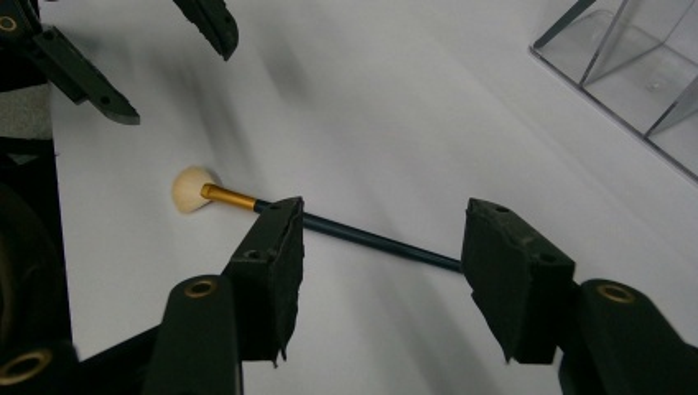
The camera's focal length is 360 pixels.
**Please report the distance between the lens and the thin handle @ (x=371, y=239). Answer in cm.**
About 16.6 centimeters.

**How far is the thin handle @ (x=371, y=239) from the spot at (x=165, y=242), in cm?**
Roughly 11.1 centimeters in a straight line.

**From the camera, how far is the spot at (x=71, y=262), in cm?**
It's 19.5 centimeters away.

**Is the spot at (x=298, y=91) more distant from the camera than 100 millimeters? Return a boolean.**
true

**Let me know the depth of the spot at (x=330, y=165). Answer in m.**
Roughly 0.195 meters.

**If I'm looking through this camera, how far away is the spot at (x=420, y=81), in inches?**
Approximately 8.4 inches.

